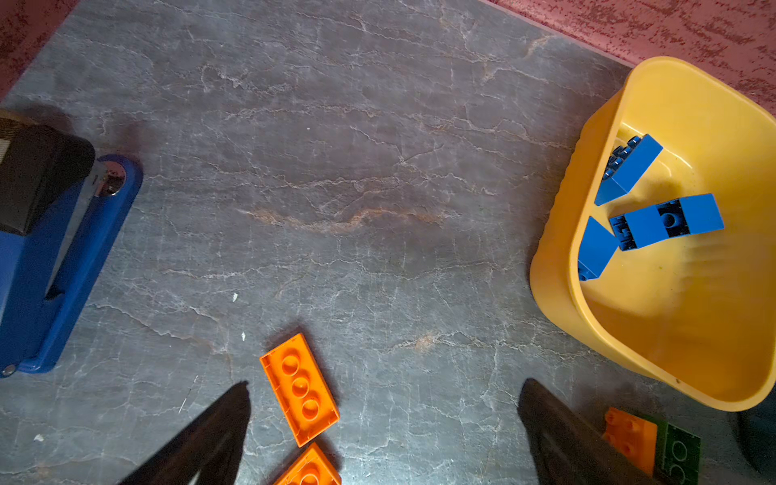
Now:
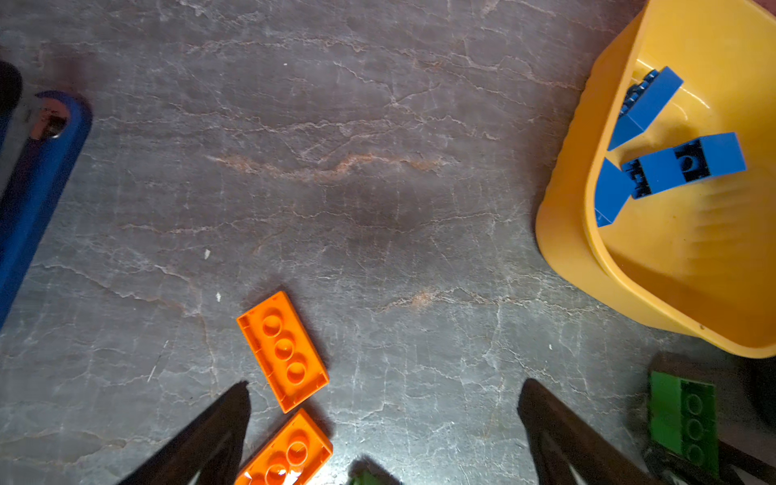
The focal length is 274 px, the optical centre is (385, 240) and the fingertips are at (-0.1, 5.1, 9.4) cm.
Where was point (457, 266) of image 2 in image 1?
[457, 311]
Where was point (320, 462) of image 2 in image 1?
out of view
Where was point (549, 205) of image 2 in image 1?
[541, 256]
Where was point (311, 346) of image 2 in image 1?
[324, 384]
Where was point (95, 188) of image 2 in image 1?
[142, 237]
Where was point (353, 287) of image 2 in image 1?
[363, 329]
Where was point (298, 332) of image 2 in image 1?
[313, 371]
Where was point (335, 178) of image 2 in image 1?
[349, 229]
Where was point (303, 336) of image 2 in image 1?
[317, 375]
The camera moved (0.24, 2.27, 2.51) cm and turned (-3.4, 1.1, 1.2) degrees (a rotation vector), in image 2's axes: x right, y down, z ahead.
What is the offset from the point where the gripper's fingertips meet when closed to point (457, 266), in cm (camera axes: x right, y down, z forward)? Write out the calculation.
In image 1: (457, 311)
Lens distortion: small, but non-square pixels can throw off triangulation
Estimated depth ≈ 21.4 cm
Right of the camera = (x - centre x) * depth / focal length = (457 - 385) * 21.4 / 274 = 5.6 cm
Down from the camera = (y - centre y) * depth / focal length = (266 - 240) * 21.4 / 274 = 2.0 cm
Offset = (right, down, depth) - fingertips = (5.6, 2.0, 21.4) - (-0.1, 5.1, 9.4) = (5.7, -3.1, 12.0) cm
Is that point where the fingertips would close? no
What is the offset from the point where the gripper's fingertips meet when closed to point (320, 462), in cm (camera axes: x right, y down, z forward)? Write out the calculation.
In image 1: out of view, so can't triangulate
Estimated depth ≈ 17.0 cm
Right of the camera ≈ -4.0 cm
Down from the camera ≈ 12.9 cm
Offset = (right, down, depth) - fingertips = (-4.0, 12.9, 17.0) - (-0.1, 5.1, 9.4) = (-3.9, 7.8, 7.6) cm
Is that point where the fingertips would close? no
